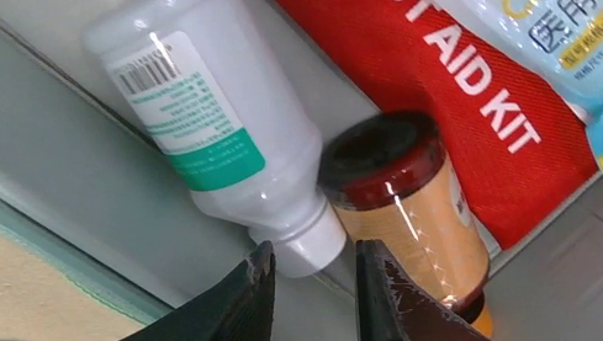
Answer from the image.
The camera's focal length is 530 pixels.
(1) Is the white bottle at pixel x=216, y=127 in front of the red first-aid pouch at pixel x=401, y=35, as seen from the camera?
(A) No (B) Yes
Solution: (B) Yes
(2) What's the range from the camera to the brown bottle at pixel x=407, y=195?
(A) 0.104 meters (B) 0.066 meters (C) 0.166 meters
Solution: (C) 0.166 meters
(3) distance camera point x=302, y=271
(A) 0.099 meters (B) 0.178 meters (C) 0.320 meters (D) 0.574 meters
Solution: (B) 0.178 meters
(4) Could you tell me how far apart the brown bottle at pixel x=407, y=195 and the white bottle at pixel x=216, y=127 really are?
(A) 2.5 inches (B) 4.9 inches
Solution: (A) 2.5 inches
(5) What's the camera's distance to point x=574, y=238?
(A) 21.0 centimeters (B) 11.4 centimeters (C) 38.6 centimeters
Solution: (A) 21.0 centimeters
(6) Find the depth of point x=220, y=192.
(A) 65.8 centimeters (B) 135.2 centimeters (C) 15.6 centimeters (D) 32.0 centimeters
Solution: (C) 15.6 centimeters
